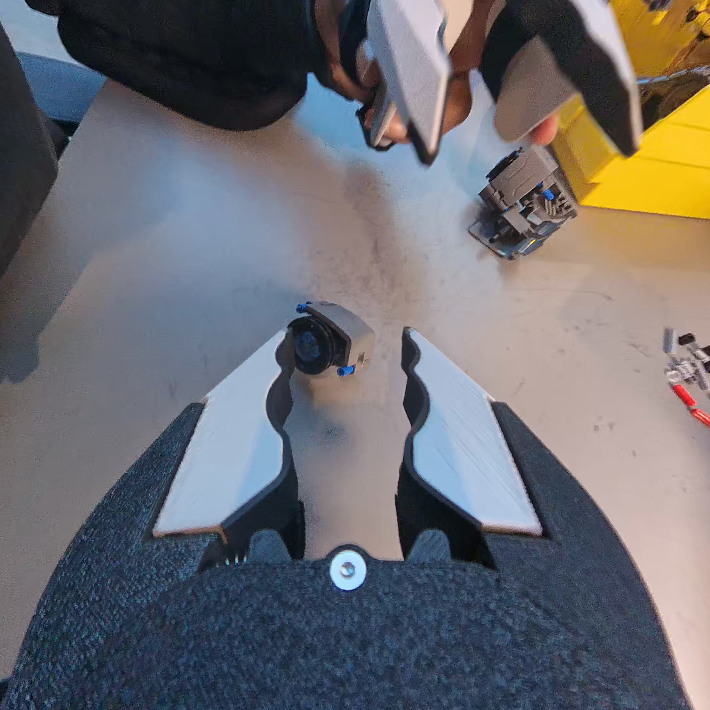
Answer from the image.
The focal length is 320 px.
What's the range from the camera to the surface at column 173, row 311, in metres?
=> approx. 0.184 metres
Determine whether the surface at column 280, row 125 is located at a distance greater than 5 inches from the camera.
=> yes
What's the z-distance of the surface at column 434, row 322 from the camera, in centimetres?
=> approx. 21.6 centimetres
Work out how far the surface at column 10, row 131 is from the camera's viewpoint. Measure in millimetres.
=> approx. 156 millimetres
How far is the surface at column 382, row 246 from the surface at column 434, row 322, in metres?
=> approx. 0.069 metres
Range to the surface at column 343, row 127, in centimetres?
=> approx. 28.2 centimetres
